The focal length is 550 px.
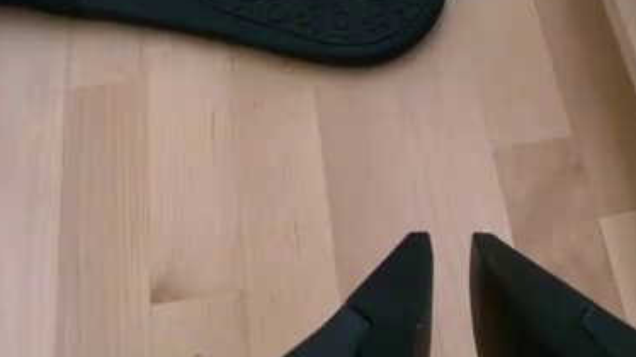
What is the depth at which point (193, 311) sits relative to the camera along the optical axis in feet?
0.932

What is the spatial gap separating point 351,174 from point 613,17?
0.161m

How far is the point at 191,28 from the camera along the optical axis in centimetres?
33.2

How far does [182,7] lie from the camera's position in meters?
0.334

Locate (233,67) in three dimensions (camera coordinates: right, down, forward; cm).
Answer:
(-4.7, -6.4, 33.0)

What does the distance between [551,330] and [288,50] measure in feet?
0.898

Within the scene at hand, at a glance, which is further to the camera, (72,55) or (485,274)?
(72,55)

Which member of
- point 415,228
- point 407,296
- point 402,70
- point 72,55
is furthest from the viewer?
point 72,55

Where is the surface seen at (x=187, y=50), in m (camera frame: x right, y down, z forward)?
(-0.074, -0.075, 0.338)

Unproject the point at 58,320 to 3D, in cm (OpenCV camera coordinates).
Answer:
(-12.4, 6.9, 29.1)

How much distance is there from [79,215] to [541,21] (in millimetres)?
282

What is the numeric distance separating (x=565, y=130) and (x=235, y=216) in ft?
0.608

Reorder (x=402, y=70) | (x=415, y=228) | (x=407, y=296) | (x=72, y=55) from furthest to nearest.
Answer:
(x=72, y=55), (x=402, y=70), (x=415, y=228), (x=407, y=296)

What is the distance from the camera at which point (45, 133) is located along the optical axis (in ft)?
1.080

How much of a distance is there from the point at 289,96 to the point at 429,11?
9.5cm

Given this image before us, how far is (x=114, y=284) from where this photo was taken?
294 millimetres

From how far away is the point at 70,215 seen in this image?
1.017 ft

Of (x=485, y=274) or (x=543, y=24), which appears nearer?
(x=485, y=274)

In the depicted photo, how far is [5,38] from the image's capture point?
0.355 m

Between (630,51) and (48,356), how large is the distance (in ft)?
1.056

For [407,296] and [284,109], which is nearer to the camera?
[407,296]

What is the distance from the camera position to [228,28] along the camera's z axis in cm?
32.7

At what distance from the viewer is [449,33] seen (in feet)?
1.057
